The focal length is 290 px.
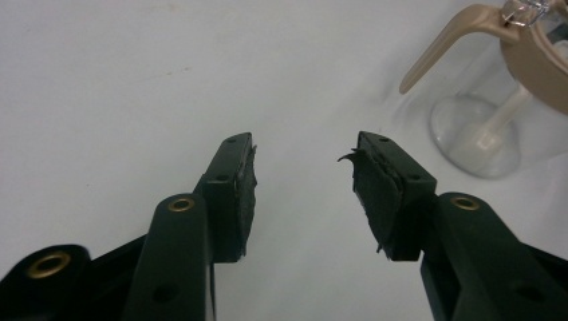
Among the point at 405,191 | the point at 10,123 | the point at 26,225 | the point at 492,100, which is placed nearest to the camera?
the point at 405,191

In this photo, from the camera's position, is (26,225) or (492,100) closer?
(26,225)

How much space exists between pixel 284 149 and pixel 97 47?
0.170 metres

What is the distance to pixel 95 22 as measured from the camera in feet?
0.778

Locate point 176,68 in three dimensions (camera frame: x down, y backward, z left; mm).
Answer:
(-71, -224, 83)

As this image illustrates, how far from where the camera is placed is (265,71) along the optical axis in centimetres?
23.0

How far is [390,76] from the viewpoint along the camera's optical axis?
239mm

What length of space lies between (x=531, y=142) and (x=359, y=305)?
0.613 feet

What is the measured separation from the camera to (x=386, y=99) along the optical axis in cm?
22.9

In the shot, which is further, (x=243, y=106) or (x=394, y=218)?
(x=243, y=106)

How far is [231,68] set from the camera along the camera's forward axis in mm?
228

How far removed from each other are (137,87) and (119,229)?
10.5 centimetres

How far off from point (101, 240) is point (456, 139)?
0.250 metres

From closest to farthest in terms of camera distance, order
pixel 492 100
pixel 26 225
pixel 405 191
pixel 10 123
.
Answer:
pixel 405 191 < pixel 26 225 < pixel 10 123 < pixel 492 100

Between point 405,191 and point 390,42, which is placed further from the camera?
point 390,42

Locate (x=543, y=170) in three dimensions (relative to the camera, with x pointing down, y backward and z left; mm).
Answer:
(7, -214, -193)

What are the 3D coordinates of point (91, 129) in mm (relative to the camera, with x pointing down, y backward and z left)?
(-22, -197, 131)

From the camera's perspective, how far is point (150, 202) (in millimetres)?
180

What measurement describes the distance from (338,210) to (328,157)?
38 mm

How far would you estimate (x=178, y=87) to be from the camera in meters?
0.217

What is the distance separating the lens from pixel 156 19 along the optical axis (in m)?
0.243

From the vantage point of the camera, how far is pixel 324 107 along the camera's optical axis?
0.220 meters
